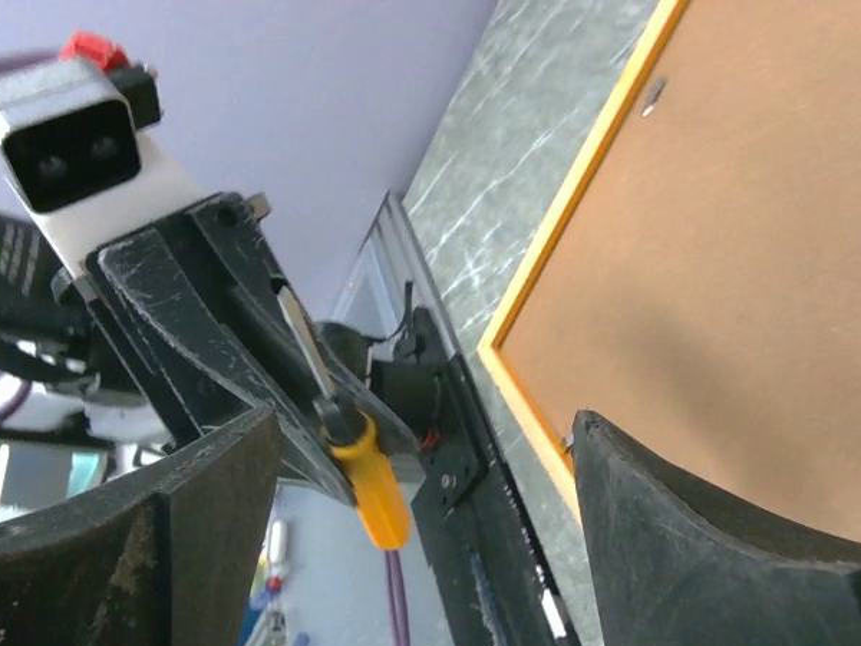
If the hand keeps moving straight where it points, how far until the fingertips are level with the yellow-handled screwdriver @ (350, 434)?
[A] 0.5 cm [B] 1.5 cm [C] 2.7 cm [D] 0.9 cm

[C]

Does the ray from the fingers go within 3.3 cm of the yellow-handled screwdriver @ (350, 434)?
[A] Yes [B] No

[B]

